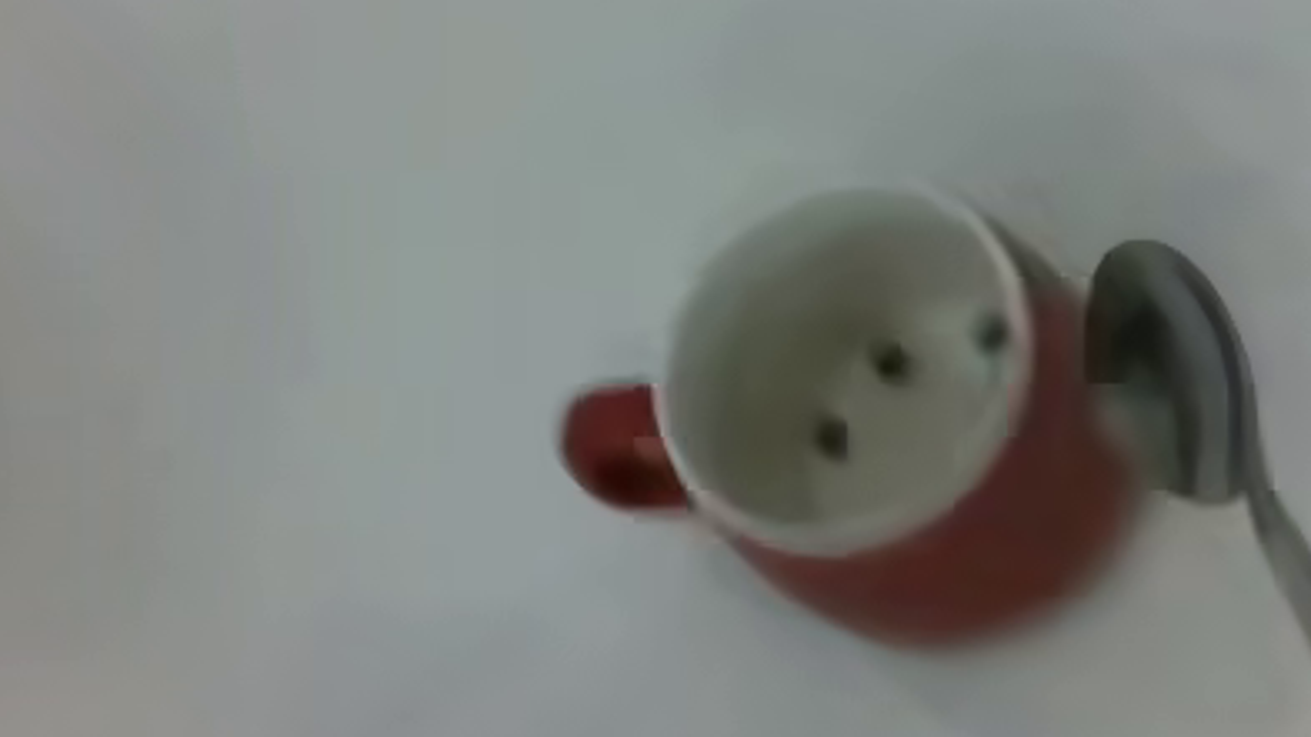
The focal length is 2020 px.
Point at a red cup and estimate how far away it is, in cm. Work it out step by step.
Pixel: (868, 411)
Edge pixels: (705, 268), (1048, 604)
Apparent size = sqrt((1048 - 705)^2 + (604 - 268)^2) = 480 px
True size ≈ 10.1 cm
Distance = focal length * true size / apparent size = 2020 * 10.1 / 480 = 42.5 cm
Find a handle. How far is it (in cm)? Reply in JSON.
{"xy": [618, 461], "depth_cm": 43.0}
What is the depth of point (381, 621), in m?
0.52
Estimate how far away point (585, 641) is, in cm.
49.0
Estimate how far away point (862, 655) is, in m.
0.46
